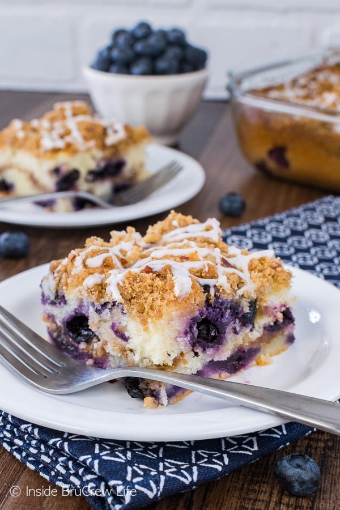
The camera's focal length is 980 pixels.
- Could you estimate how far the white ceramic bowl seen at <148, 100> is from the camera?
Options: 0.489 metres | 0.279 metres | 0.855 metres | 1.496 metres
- 0.855 metres
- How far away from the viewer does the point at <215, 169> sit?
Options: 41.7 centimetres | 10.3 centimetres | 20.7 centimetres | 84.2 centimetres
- 84.2 centimetres
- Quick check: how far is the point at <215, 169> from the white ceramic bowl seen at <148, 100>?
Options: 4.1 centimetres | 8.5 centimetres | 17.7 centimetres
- 8.5 centimetres
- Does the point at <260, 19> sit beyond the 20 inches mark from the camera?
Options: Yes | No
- Yes
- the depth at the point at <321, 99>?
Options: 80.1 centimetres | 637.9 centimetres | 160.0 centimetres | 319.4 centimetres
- 80.1 centimetres
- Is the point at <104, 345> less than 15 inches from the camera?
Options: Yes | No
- No
